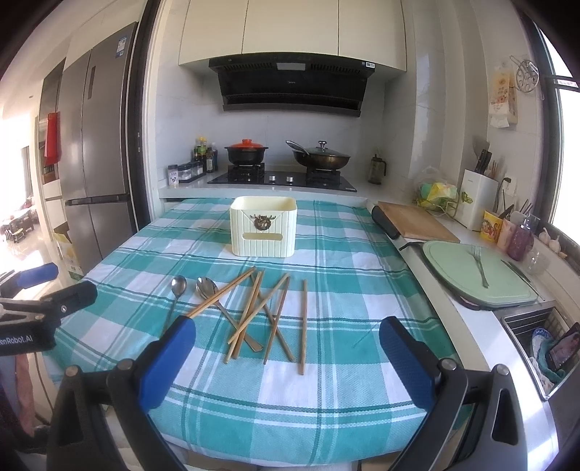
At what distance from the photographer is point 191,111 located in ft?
3.727

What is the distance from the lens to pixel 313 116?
1.269m

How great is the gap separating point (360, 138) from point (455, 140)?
2.287 ft

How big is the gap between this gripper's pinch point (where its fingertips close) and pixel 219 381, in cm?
21.3

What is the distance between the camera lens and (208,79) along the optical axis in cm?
115.5

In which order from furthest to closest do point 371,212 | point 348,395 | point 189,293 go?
point 371,212
point 189,293
point 348,395

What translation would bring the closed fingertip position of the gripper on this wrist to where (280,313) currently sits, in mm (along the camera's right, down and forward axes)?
(-13, 74, 251)

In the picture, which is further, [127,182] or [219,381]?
[127,182]

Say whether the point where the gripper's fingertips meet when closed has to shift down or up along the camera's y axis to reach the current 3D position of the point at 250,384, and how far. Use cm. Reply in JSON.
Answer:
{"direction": "down", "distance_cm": 14.4}

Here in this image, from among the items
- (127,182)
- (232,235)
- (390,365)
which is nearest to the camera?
(390,365)

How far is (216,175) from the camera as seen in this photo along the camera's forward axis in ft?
4.183

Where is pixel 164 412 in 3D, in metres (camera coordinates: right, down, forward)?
(-0.159, 0.211, 0.200)

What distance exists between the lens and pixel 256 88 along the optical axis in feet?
3.536

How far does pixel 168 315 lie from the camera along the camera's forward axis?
0.357m

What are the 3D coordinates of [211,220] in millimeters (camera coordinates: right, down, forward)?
(-270, -110, 762)

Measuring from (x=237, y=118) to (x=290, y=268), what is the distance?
1.272m

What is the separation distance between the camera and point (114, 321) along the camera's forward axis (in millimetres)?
315

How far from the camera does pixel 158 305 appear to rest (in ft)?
1.230

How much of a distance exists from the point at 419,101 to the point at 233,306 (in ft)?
3.825

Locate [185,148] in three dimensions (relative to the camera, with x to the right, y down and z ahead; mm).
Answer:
(-629, -640, 1185)

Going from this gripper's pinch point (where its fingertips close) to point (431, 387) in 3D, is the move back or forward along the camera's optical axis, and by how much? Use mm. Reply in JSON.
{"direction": "back", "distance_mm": 73}

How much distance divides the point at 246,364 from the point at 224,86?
143.7cm

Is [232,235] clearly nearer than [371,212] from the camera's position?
Yes

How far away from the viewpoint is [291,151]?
1.398m

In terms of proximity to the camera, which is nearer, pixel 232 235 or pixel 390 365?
pixel 390 365

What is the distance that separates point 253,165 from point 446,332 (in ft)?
3.868

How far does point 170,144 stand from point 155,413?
4.055 ft
